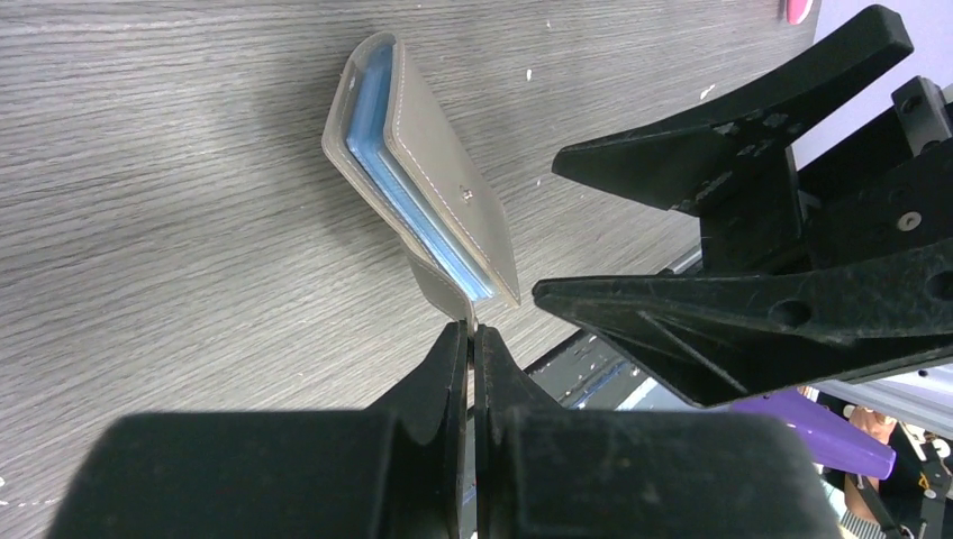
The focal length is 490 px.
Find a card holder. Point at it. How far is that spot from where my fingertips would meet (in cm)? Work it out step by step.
Where the fingertips would meet: pixel (466, 331), depth ≈ 14.9 cm
Card holder: pixel (391, 146), depth ≈ 14.6 cm
Forward = object depth - fingertip depth = 14.6 - 14.9 = -0.3 cm
Right of the fingertips ≈ -2.2 cm
Down from the fingertips ≈ -5.6 cm
Straight-line distance = sqrt(forward^2 + right^2 + down^2) = sqrt((-0.3)^2 + (-2.2)^2 + (-5.6)^2) = 6.0 cm
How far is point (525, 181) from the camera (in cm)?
28.5
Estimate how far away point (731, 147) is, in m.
0.189
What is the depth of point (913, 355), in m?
0.123
